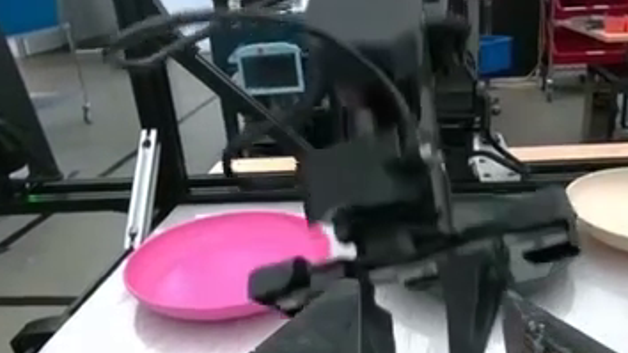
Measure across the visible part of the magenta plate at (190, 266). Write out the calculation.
Actual span: about 18.2 cm
Edges: (124, 278), (329, 255)
Apparent span = sqrt((329 - 124)^2 + (278 - 255)^2) = 206 px
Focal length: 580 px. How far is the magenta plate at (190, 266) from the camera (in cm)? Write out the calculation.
Distance = focal length * actual span / apparent span = 580 * 18.2 / 206 = 51.2 cm
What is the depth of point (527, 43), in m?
3.649
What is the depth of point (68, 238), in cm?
240.9
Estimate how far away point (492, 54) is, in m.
3.520
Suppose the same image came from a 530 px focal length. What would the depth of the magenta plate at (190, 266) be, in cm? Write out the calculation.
Distance = focal length * actual span / apparent span = 530 * 18.2 / 206 = 46.8 cm
